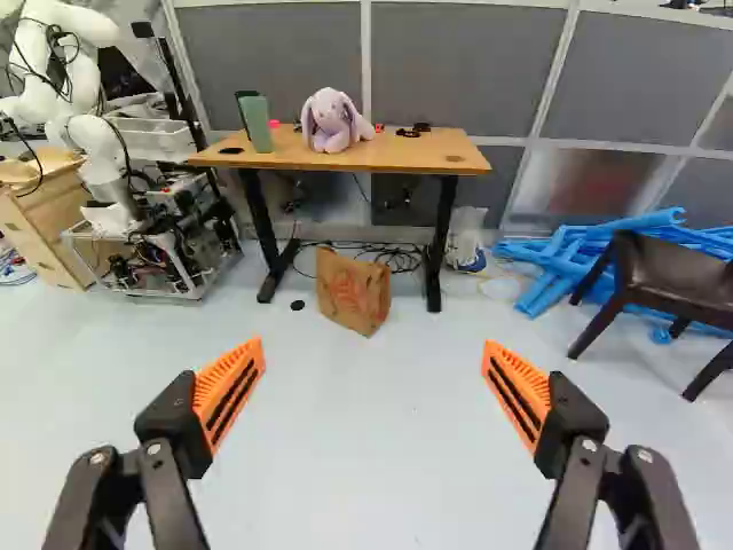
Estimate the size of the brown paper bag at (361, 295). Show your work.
True span ≈ 35.9 cm
Edge pixels: (316, 283), (390, 304)
Span in the image = √((390 - 316)² + (304 - 283)²) = 77 px
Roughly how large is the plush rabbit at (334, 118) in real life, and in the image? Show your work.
True span ≈ 20.6 cm
Edge pixels: (302, 131), (357, 110)
Span in the image = √((357 - 302)² + (131 - 110)²) = 59 px
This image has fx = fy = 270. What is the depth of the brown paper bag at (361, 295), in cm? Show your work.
Distance from the camera = focal length · true span / span in the image = 270 · 35.9 / 77 = 125.9 cm
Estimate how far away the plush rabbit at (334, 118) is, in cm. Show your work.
Distance from the camera = focal length · true span / span in the image = 270 · 20.6 / 59 = 94.3 cm
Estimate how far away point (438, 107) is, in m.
1.328
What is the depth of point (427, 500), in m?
0.795
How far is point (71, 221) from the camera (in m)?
1.304
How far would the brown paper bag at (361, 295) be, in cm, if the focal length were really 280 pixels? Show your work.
Distance from the camera = focal length · true span / span in the image = 280 · 35.9 / 77 = 130.5 cm
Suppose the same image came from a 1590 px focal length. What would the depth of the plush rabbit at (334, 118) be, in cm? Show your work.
Distance from the camera = focal length · true span / span in the image = 1590 · 20.6 / 59 = 555.2 cm
